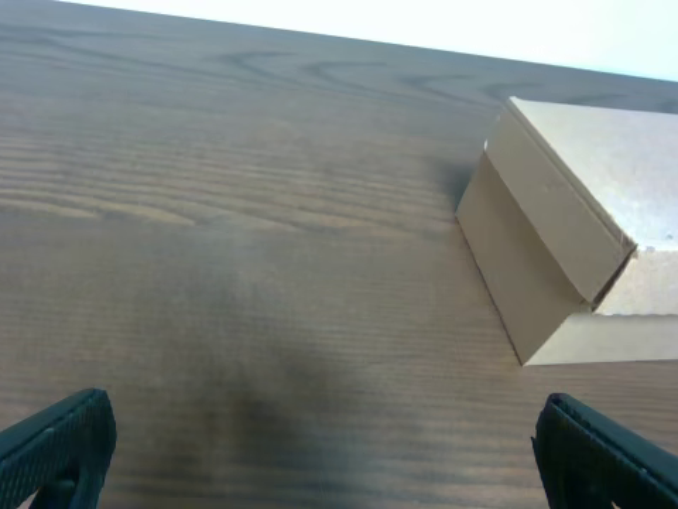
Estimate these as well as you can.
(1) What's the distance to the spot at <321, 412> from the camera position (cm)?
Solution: Along the camera's viewing axis, the spot at <321, 412> is 25.3 centimetres out.
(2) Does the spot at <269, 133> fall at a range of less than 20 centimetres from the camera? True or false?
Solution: false
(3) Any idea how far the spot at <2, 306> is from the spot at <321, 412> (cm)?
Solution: Measured point to point, the spot at <2, 306> and the spot at <321, 412> are 20.1 centimetres apart.
